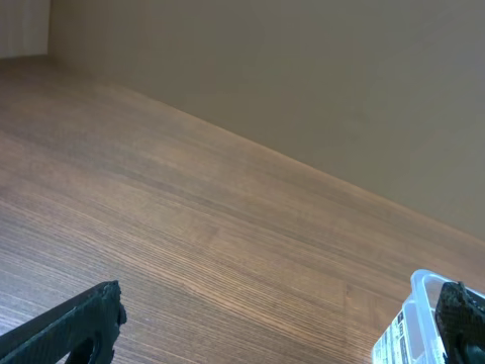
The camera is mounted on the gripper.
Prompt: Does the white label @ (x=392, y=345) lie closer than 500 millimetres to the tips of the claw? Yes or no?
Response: yes

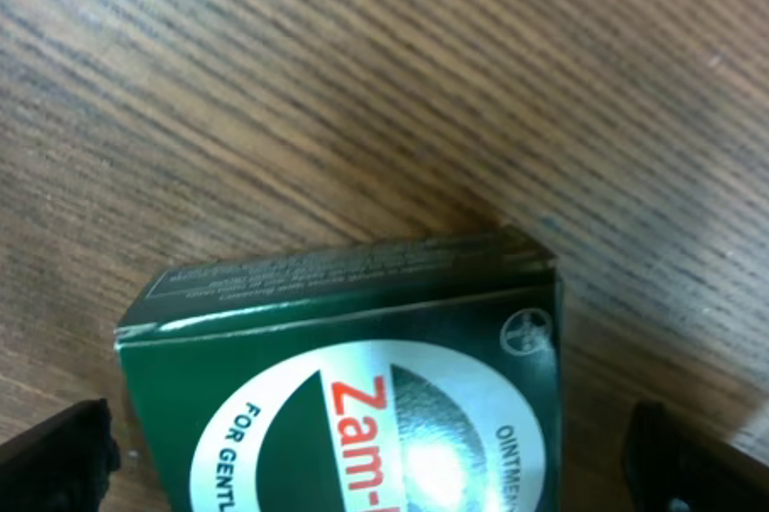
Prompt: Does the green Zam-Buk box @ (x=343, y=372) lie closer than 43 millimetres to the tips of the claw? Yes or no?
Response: yes

